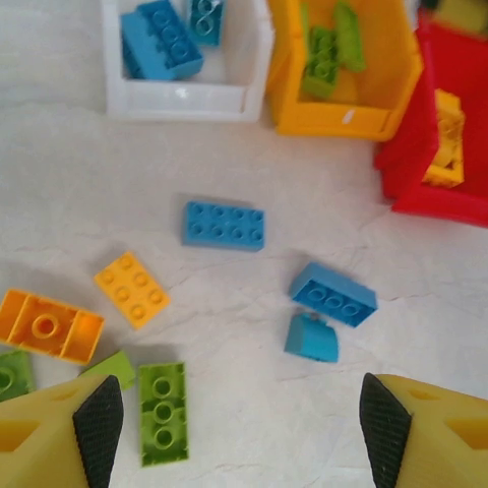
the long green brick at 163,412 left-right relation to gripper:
left
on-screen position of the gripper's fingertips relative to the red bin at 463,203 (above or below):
below
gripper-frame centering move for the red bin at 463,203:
20.5 centimeters to the right / 5.2 centimeters down
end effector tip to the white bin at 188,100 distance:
26.3 centimeters
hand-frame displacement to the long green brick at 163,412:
5.1 centimeters to the left / 14.5 centimeters down / 12.3 centimeters forward
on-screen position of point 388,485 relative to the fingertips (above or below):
below
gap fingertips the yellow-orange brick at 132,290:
20.1 centimeters
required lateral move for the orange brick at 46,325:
left
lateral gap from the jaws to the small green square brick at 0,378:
14.6 centimeters to the left
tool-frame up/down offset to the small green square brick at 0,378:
10.7 centimeters down
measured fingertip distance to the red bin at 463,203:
34.5 centimeters
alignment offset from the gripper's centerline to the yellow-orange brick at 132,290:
7.4 centimeters to the left / 7.8 centimeters down
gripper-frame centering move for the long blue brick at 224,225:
1.1 centimeters to the left / 5.0 centimeters down
